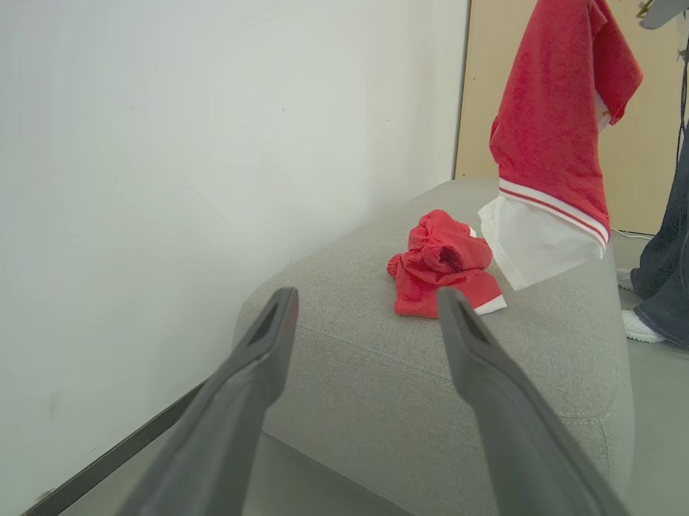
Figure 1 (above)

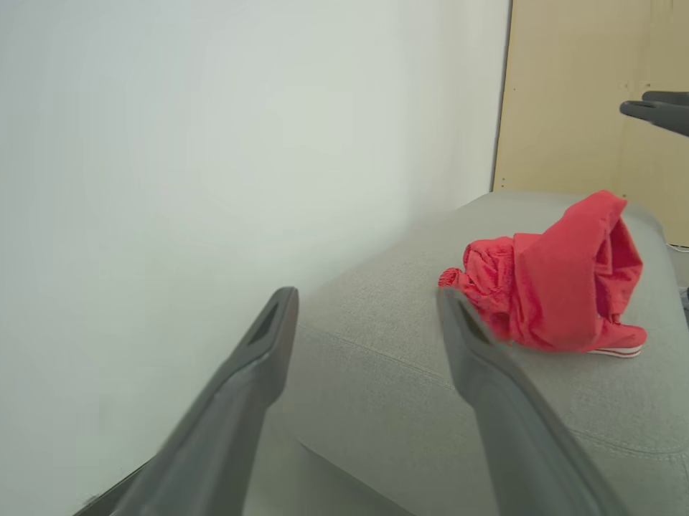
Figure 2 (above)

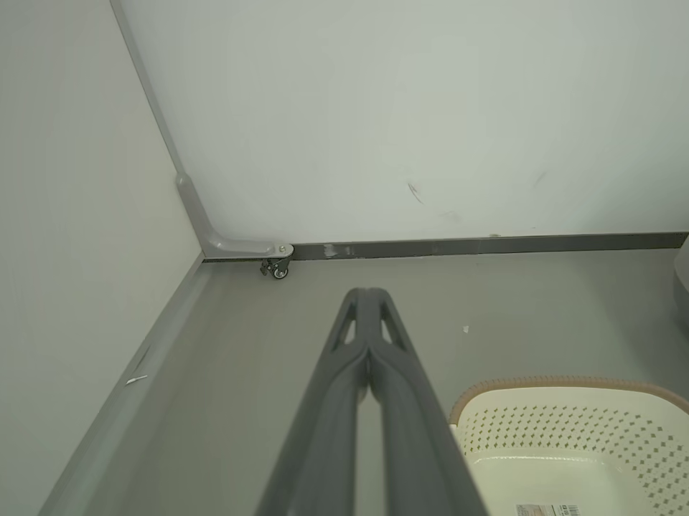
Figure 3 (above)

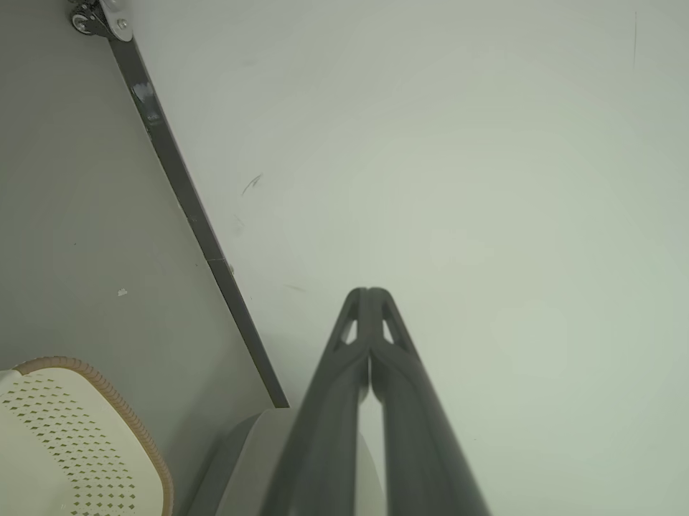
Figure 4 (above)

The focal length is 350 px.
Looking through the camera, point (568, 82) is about 53.3 cm away.
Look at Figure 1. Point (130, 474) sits 62.9 cm from the camera.
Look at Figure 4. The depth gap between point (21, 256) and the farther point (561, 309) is 27.8 cm.
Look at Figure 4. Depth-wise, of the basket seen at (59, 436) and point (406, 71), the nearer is the basket seen at (59, 436).
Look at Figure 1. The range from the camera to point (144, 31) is 53.6 cm.
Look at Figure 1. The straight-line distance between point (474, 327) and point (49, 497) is 78.4 cm.
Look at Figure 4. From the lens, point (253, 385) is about 95.5 cm away.
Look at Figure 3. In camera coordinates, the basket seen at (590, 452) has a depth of 43.1 cm.
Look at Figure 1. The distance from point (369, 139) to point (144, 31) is 70.1 cm.
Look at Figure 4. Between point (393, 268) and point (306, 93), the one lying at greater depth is point (393, 268).
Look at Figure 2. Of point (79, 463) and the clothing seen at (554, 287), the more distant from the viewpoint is point (79, 463).
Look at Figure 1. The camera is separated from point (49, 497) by 57.3 cm.
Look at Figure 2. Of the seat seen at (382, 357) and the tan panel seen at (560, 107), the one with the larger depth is the tan panel.
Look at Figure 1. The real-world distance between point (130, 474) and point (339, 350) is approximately 48.2 cm.
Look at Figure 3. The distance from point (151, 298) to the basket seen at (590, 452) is 71.4 cm.
